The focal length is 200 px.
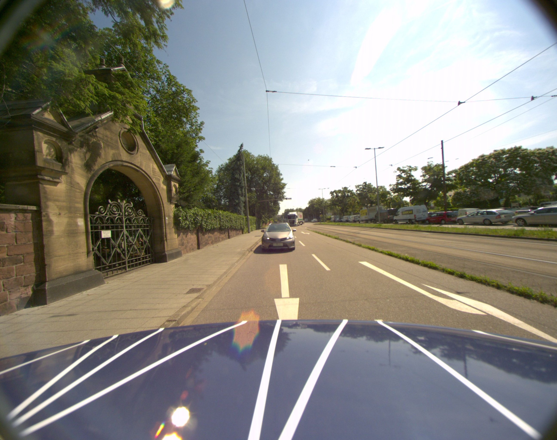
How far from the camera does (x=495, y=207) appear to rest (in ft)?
140

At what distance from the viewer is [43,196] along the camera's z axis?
13.1 ft

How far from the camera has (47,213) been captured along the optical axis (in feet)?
13.3

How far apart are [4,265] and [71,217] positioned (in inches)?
68.3

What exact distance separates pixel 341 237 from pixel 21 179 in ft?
55.1

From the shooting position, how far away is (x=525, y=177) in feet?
118

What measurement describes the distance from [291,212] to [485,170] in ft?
138

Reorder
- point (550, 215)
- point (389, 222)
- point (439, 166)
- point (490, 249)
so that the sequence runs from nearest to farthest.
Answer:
point (490, 249)
point (550, 215)
point (439, 166)
point (389, 222)

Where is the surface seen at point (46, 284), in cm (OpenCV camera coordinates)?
(-469, 125, 393)

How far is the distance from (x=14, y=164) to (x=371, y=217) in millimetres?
45120

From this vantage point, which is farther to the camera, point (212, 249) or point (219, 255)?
point (212, 249)

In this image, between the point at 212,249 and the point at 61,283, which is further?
the point at 212,249

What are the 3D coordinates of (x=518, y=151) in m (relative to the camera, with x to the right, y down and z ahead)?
(46.22, -13.69, 37.79)

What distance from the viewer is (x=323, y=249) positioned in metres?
10.8

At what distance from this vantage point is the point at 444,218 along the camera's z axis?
2310 cm

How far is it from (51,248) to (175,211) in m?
5.04

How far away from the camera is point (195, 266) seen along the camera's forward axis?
24.5 feet

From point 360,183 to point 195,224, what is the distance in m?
47.0

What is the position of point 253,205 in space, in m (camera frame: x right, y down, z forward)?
(-5.14, -3.27, 38.27)

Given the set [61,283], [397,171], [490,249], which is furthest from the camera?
[397,171]

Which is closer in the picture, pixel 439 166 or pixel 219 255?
pixel 219 255

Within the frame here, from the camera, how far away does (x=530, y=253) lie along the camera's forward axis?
7018 mm

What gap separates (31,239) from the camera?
376cm
